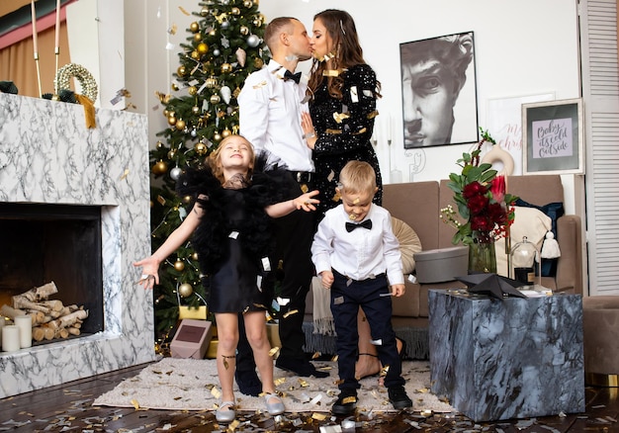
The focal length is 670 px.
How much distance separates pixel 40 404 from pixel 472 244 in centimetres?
196

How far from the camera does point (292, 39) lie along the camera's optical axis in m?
3.16

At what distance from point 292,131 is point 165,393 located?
1.31 m

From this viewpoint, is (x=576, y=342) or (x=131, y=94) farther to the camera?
(x=131, y=94)

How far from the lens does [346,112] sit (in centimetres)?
299

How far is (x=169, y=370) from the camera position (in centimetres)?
350

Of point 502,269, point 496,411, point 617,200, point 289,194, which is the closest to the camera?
point 496,411

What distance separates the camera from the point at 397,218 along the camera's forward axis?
422 cm

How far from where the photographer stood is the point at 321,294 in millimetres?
3582

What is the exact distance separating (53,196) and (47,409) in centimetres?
109

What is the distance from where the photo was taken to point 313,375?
321 centimetres

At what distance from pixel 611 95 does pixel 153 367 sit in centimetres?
329

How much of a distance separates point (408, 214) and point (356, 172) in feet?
5.45

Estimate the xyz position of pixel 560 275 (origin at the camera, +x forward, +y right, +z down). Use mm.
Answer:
(3592, 1345, 316)

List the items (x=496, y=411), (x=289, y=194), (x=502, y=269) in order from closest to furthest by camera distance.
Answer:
(x=496, y=411) → (x=289, y=194) → (x=502, y=269)

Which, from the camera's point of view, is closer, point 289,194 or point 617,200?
point 289,194

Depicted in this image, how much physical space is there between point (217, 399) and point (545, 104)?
2.87 meters

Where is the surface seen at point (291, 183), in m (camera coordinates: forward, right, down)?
(2.88, -0.08, -0.14)

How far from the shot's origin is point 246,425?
244cm

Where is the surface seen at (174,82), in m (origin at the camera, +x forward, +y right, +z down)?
(4.94, -1.00, -0.99)

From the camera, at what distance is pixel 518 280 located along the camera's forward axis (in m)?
2.70

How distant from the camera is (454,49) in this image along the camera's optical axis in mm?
4652

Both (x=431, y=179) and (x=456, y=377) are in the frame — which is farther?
(x=431, y=179)
